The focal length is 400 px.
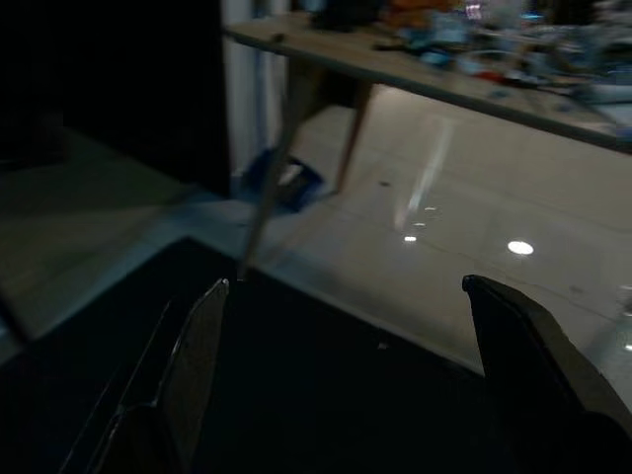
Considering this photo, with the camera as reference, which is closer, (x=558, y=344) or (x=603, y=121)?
(x=558, y=344)

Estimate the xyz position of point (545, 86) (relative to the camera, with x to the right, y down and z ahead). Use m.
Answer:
(0.392, -0.244, 0.679)

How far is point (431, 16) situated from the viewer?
0.791 metres

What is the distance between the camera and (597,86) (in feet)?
2.063

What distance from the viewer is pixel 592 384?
0.068 m

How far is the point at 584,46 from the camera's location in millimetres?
735

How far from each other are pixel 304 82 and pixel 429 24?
0.900 ft

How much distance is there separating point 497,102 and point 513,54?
206 millimetres

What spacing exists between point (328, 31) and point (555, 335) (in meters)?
0.910

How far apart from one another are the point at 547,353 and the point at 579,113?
2.183 ft

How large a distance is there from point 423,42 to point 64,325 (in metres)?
1.048

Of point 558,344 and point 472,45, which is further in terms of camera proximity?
point 472,45

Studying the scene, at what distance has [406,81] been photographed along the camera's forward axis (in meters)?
0.679

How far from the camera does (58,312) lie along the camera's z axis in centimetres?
102.7

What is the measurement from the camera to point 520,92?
650 mm

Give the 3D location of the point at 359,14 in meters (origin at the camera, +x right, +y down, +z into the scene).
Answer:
(0.100, -0.471, 0.875)

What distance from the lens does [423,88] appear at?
2.194ft

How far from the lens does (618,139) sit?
56.5cm

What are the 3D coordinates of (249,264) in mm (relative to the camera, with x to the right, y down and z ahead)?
(-188, 97, 1166)

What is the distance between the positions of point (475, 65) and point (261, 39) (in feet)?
1.341

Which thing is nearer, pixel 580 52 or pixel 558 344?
pixel 558 344
